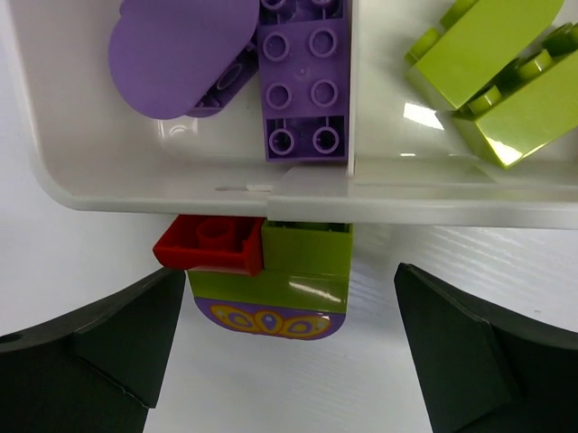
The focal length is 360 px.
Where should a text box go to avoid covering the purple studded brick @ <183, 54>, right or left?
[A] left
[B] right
B
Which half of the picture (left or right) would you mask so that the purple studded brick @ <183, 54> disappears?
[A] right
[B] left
B
